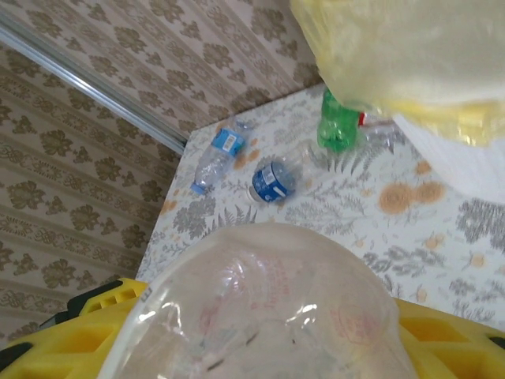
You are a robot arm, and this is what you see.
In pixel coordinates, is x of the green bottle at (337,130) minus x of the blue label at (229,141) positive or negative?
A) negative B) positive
B

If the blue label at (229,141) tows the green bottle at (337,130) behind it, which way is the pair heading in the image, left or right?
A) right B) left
B

